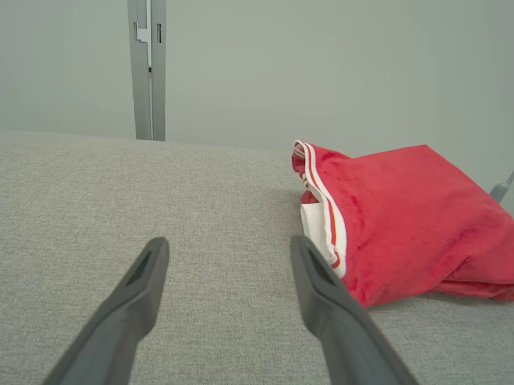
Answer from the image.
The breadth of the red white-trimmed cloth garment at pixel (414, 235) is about 7 in.
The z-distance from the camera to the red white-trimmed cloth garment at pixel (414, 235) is 9 in.
